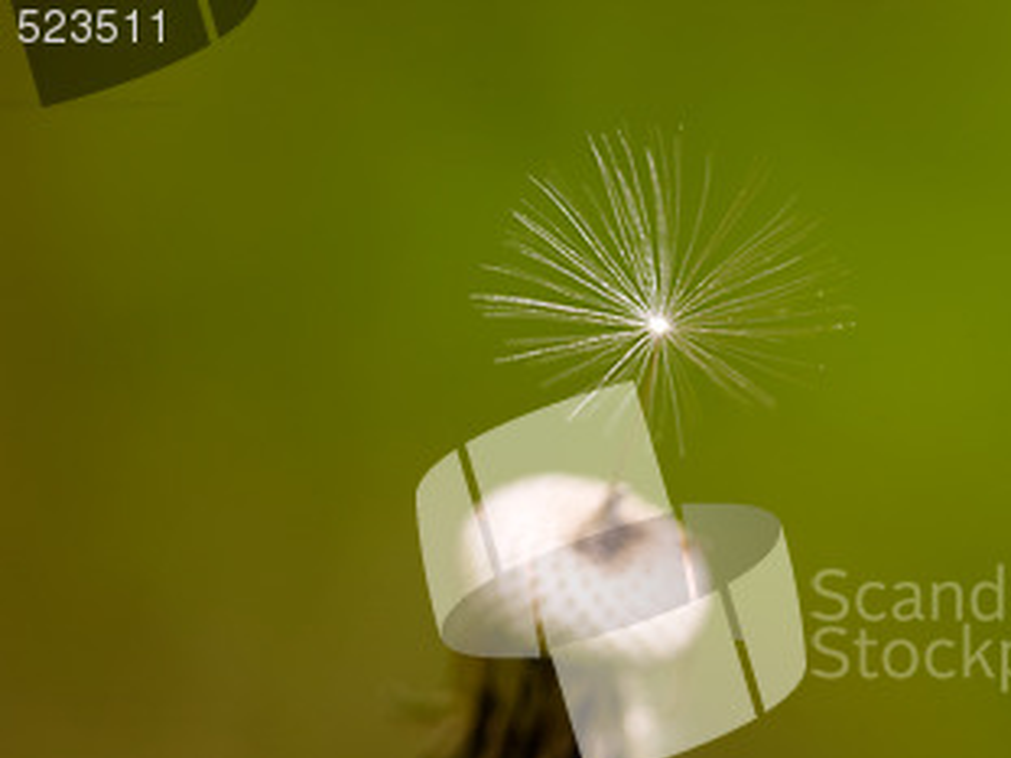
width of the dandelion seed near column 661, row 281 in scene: 0.014 meters.
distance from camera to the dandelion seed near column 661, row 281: 0.117 meters.
